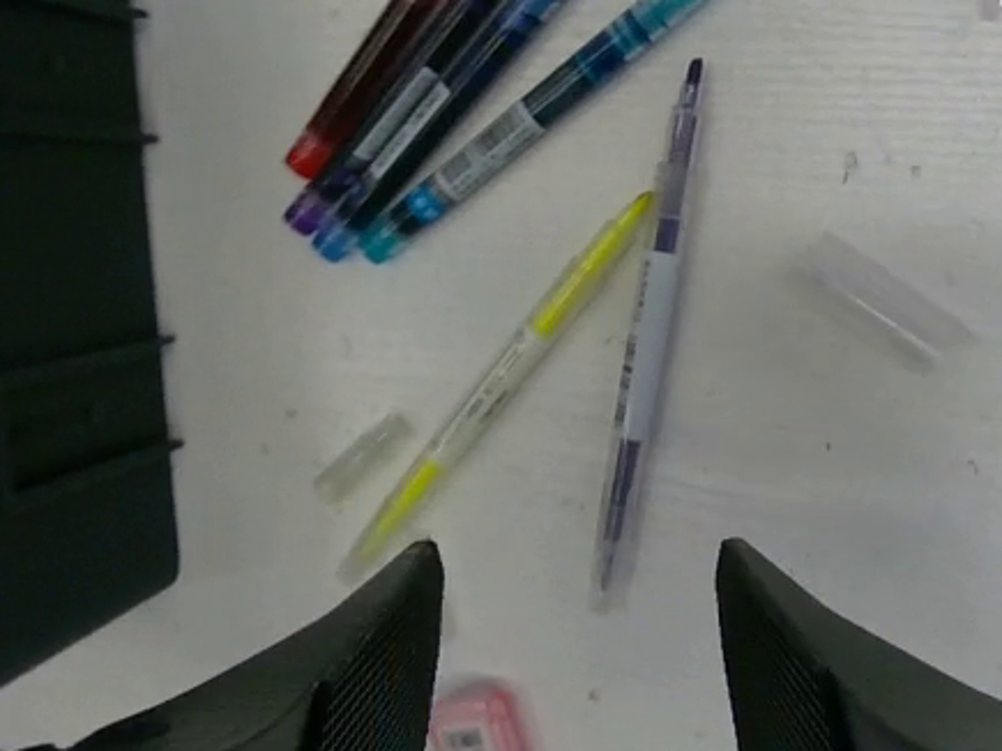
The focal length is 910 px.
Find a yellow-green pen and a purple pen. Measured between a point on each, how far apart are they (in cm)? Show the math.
Yellow-green pen: pixel (583, 275), depth ≈ 23.0 cm
Purple pen: pixel (646, 360), depth ≈ 23.2 cm
Gap across the image ≈ 2.7 cm
Depth gap = 23.2 - 23.0 = 0.2 cm
Distance = sqrt(gap across the image^2 + depth gap^2) = sqrt(2.7^2 + 0.2^2) = 2.7 cm
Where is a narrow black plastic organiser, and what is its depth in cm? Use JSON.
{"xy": [5, 445], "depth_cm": 22.1}
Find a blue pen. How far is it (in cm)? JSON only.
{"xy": [666, 8], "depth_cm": 20.9}
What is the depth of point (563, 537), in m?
0.26
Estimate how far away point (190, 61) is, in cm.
25.2
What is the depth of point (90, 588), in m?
0.26
